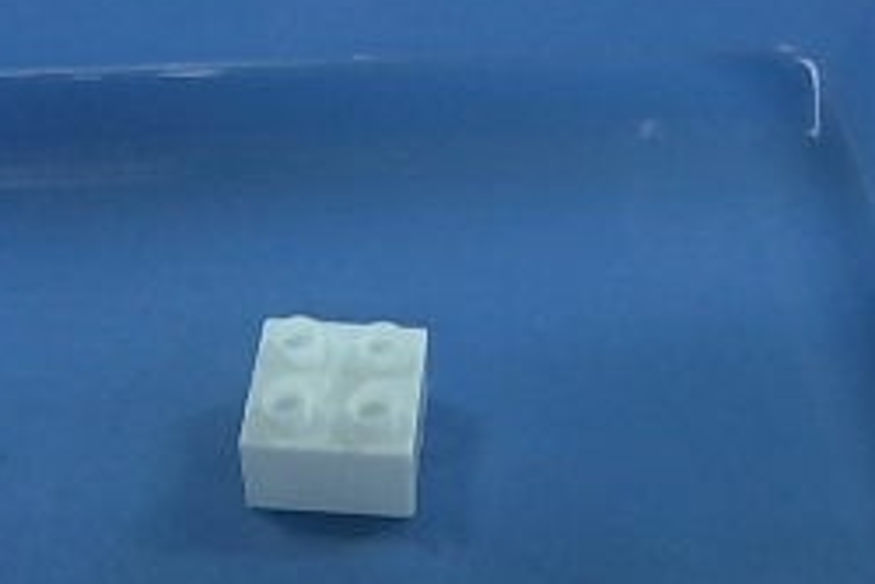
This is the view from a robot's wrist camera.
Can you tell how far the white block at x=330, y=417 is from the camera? about 299 mm
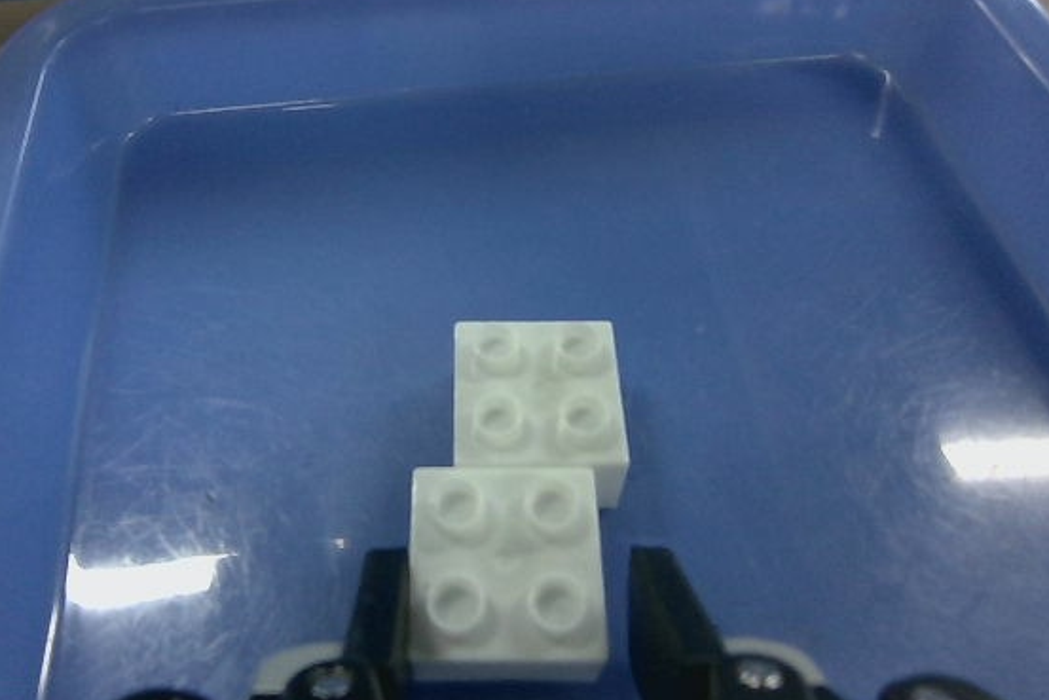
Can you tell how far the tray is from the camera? about 235 mm
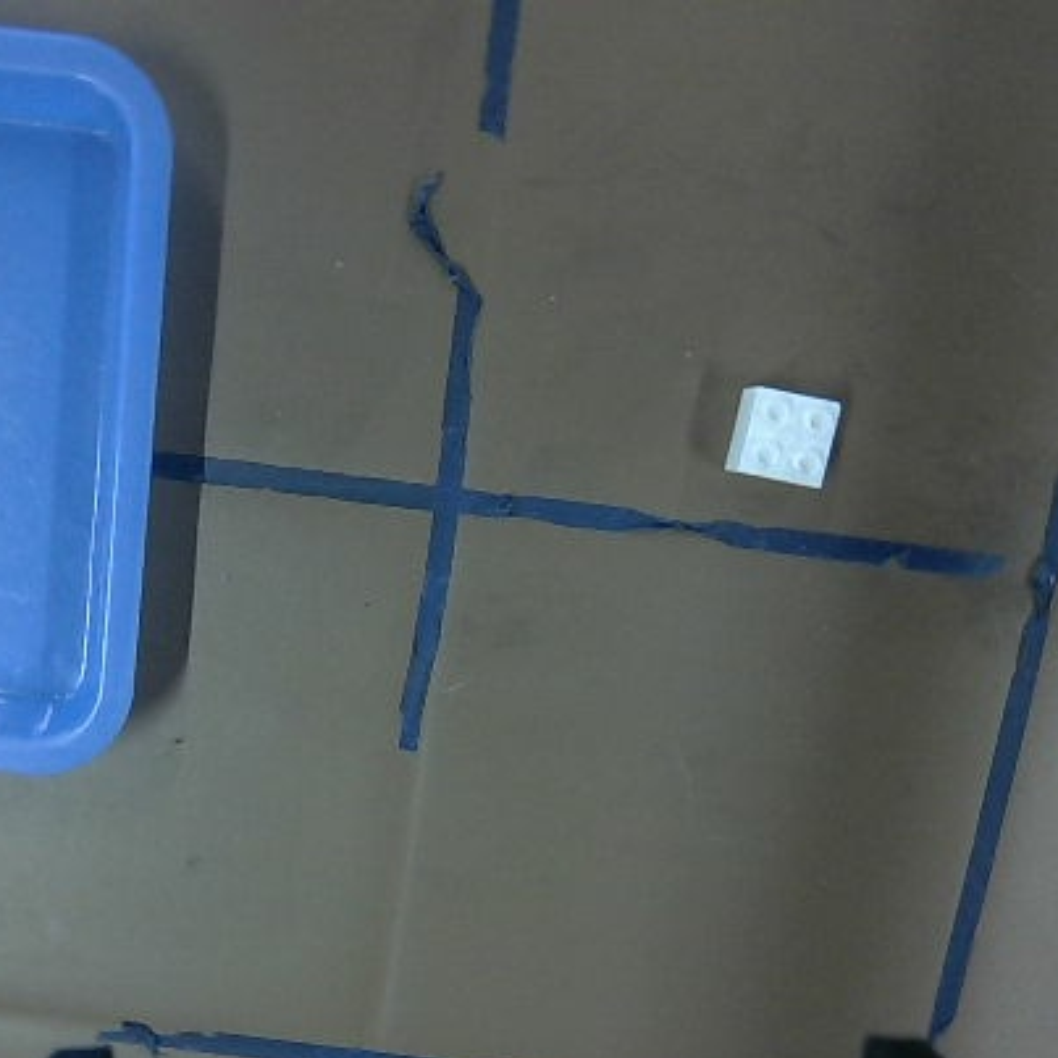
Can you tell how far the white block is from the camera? about 445 mm
